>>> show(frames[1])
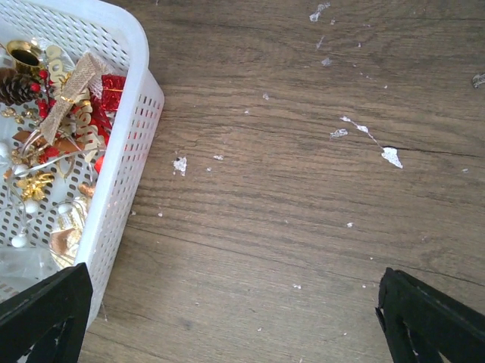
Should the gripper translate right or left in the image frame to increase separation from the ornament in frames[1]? Right.
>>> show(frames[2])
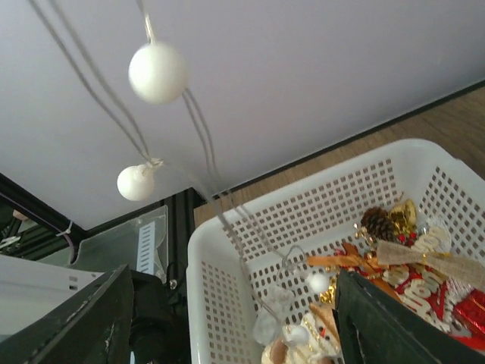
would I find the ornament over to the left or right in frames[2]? Right.
